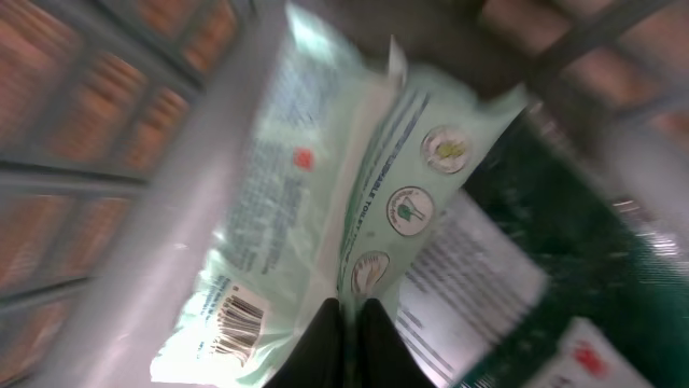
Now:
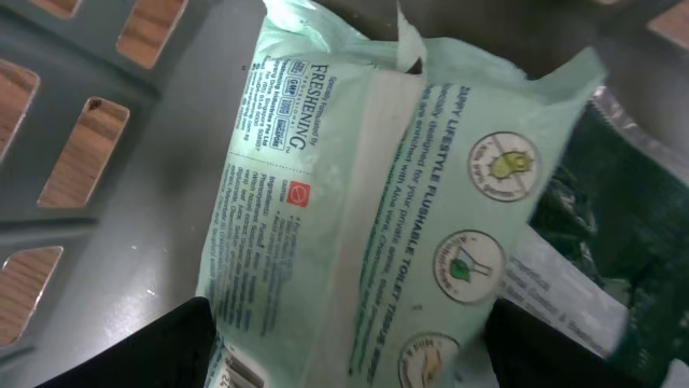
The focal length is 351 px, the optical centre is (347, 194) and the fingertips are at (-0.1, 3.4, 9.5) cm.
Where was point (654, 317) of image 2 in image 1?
[567, 285]
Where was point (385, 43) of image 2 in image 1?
[379, 59]
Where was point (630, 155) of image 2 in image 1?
[554, 162]
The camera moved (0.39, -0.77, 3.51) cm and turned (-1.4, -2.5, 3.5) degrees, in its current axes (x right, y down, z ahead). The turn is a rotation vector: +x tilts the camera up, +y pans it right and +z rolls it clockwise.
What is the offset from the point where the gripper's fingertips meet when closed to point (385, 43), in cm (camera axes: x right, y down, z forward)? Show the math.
Same point in image 1: (379, 59)
Lens distortion: small
With the camera's turn undone = (379, 59) rotated by (1.4, 2.5, -3.5) degrees = (386, 46)
Parallax in y = 46 - 43 = 3 px, too small to triangulate
Depth ≈ 8.6 cm
Right of the camera = (x - centre x) · depth / focal length = (385 - 347) · 8.6 / 351 = 0.9 cm
Down from the camera = (y - centre y) · depth / focal length = (43 - 194) · 8.6 / 351 = -3.7 cm
Offset = (right, down, depth) - fingertips = (0.9, -3.7, 8.6) - (-0.1, 3.4, 9.5) = (1.0, -7.1, -0.9) cm
Between the fingers? no
